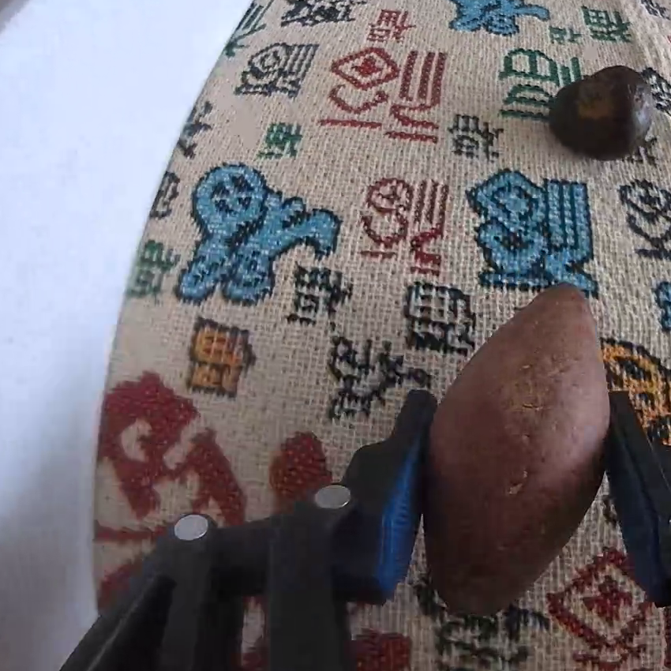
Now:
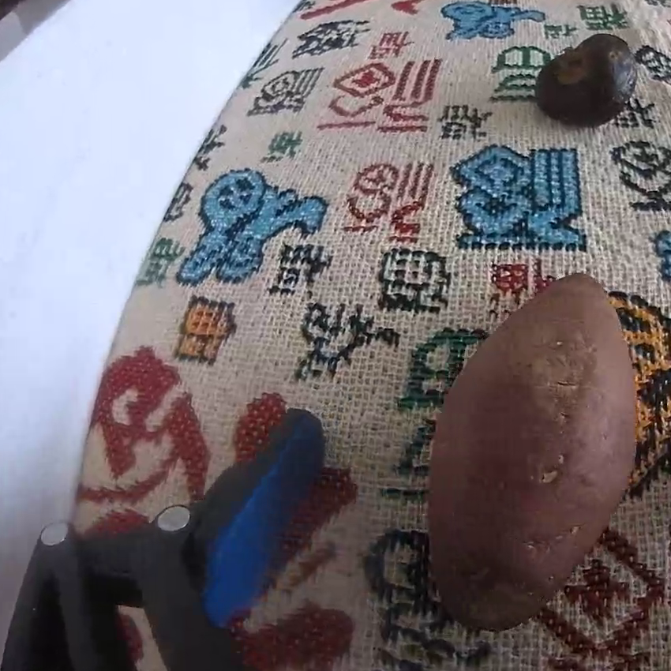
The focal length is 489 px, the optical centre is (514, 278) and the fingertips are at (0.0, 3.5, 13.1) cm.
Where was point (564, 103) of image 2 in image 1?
[581, 136]
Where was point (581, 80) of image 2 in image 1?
[602, 117]
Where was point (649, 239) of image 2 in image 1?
[651, 290]
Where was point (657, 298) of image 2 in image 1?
[657, 350]
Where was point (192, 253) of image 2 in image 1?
[189, 264]
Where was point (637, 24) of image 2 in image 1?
[640, 39]
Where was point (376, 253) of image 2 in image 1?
[400, 286]
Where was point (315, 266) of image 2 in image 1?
[335, 294]
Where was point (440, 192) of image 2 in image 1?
[457, 219]
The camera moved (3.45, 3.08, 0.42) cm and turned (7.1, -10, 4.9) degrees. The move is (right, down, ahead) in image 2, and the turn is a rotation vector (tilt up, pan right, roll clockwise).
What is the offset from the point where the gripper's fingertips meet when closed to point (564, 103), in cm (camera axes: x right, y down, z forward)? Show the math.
In image 1: (581, 136)
Lens distortion: small
Without the rotation = (581, 136) rotated by (-7.1, 10, -4.9) degrees = (658, 187)
Parallax in x = 658 − 564 = 94 px
Pixels from centre = 658 − 514 = 144 px
Depth = (focal length × move right − pixels from centre × move ahead) ÷ parallax = (489 × 3.45 − 144 × 0.42) ÷ 94 = (1687.05 − 60.48) ÷ 94 = 1626.57 ÷ 94 = 17.3 cm
Right of the camera ≈ 1.9 cm
Down from the camera ≈ -6.5 cm
Offset = (right, down, depth) − fingertips = (1.9, -6.5, 17.3) − (0.0, 3.5, 13.1) = (1.9, -10.0, 4.2) cm
Between the fingers? no
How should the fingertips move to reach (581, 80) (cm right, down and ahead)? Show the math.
In image 1: (602, 117)
Lens distortion: large, but it mostly cancels out here
Without the rotation = (602, 117) rotated by (-7.1, 10, -4.9) degrees = (677, 166)
Parallax in x = 677 − 581 = 96 px
Pixels from centre = 677 − 514 = 163 px
Depth = (focal length × move right − pixels from centre × move ahead) ÷ parallax = (489 × 3.45 − 163 × 0.42) ÷ 96 = (1687.05 − 68.46) ÷ 96 = 1618.59 ÷ 96 = 16.9 cm
Right of the camera ≈ 2.5 cm
Down from the camera ≈ -7.3 cm
Offset = (right, down, depth) − fingertips = (2.5, -7.3, 16.9) − (0.0, 3.5, 13.1) = (2.5, -10.8, 3.8) cm
Between the fingers? no
